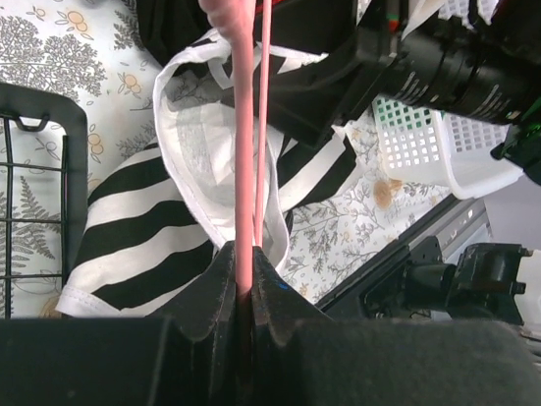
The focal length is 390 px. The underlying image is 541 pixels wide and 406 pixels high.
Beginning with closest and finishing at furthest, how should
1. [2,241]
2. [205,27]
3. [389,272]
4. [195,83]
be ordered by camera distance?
[2,241] < [205,27] < [195,83] < [389,272]

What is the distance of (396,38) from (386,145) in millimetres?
314

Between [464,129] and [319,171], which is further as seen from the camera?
[464,129]

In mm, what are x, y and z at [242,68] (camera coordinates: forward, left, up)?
(87, 7, 30)

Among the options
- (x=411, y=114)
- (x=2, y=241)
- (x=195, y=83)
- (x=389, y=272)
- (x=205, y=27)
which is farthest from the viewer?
(x=389, y=272)

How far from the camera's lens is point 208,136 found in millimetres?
264

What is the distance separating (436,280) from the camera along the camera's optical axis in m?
0.487

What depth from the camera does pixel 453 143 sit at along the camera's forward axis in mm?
647

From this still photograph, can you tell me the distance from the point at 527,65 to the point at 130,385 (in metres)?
0.300

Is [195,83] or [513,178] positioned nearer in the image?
[195,83]

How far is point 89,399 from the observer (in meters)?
0.029

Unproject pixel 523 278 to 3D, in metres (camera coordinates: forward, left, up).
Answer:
(0.413, -0.264, -0.079)

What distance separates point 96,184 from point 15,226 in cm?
6.3

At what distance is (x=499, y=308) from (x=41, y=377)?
486mm

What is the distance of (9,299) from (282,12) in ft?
0.879

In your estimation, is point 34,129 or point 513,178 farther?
point 513,178

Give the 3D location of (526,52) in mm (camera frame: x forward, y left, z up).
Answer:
(231, -148, 87)

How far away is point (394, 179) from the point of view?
55.1cm

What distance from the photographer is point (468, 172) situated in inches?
22.93

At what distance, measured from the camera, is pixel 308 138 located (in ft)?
0.944

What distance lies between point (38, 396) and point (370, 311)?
0.488m

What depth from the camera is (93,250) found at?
225mm

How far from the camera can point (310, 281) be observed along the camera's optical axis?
426 mm
